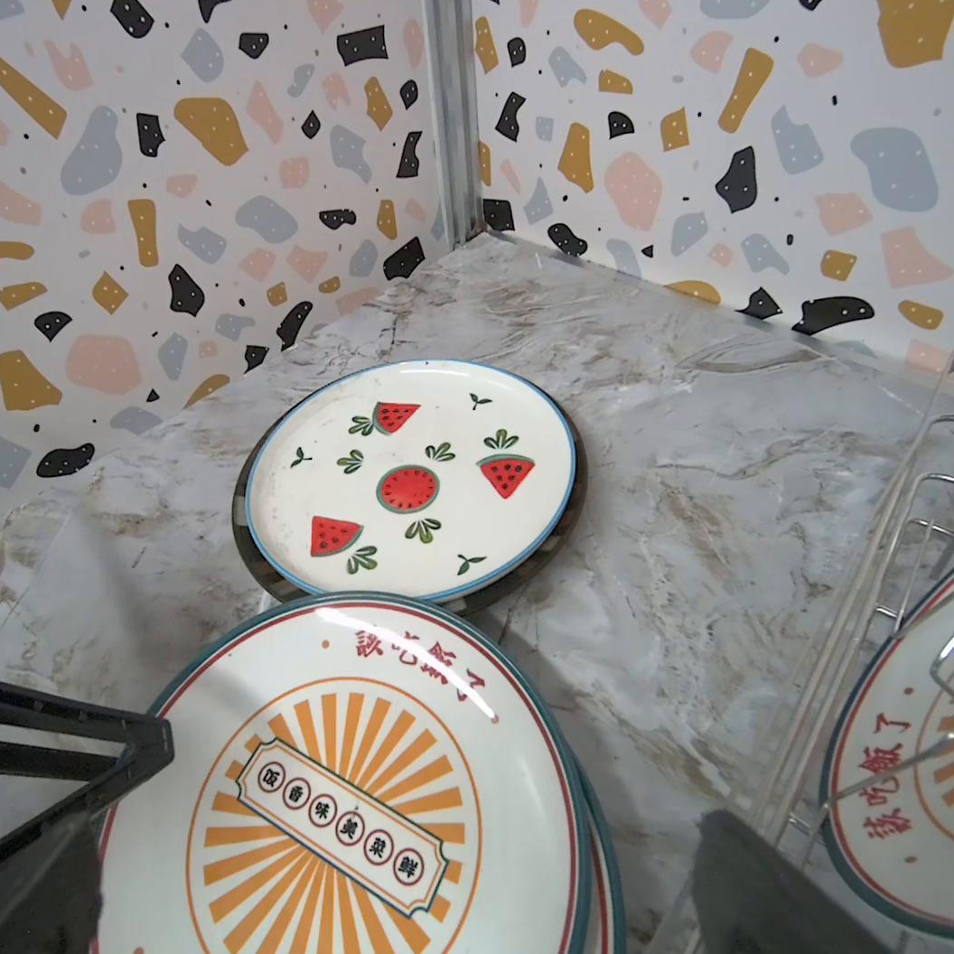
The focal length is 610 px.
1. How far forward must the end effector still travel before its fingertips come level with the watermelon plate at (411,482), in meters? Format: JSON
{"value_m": 0.289}
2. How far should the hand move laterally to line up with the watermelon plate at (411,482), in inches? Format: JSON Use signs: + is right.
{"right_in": 0.5}
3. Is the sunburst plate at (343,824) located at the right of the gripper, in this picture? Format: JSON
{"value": false}
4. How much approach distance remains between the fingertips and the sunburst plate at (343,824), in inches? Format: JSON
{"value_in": 4.4}
